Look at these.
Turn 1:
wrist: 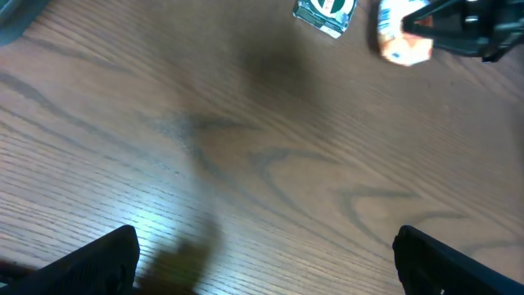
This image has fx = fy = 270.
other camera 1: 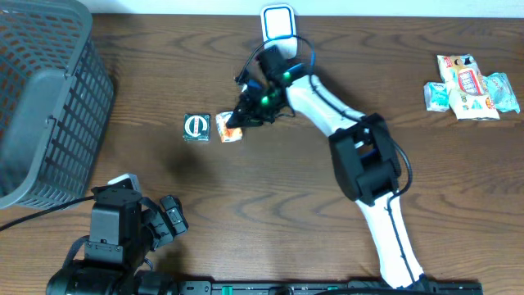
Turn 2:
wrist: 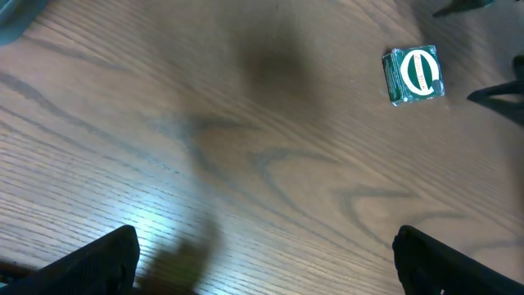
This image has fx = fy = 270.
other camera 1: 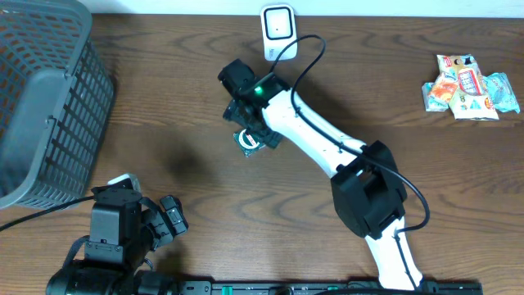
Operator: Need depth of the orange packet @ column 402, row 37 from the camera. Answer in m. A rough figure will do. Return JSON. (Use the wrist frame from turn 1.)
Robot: {"answer_m": 0.28}
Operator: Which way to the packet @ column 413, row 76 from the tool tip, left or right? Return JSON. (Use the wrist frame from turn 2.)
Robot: {"answer": "right"}
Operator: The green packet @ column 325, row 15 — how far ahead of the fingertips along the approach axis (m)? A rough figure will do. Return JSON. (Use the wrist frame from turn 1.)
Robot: {"answer_m": 0.25}
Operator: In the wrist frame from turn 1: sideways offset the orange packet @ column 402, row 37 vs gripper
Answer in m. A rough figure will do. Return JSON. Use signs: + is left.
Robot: {"left_m": -0.15}
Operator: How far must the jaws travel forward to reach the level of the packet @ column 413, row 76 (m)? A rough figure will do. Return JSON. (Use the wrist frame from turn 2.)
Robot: {"answer_m": 0.25}
